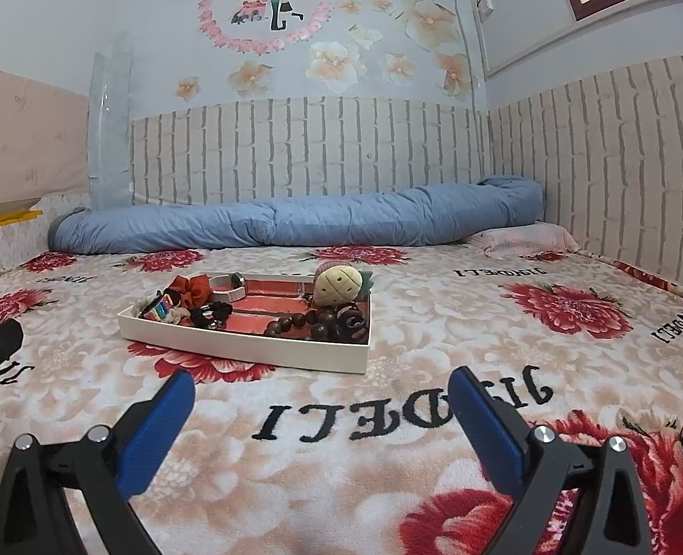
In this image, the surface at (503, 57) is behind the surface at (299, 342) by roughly 75 cm.
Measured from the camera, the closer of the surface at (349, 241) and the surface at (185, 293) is the surface at (185, 293).
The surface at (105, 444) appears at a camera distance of 5 cm.
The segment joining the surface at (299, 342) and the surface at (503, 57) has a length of 160 cm.
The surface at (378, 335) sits 39 cm from the camera.
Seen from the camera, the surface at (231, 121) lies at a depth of 124 cm.
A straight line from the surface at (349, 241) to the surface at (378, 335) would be 62 cm long.
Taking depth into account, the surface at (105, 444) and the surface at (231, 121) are 148 cm apart.
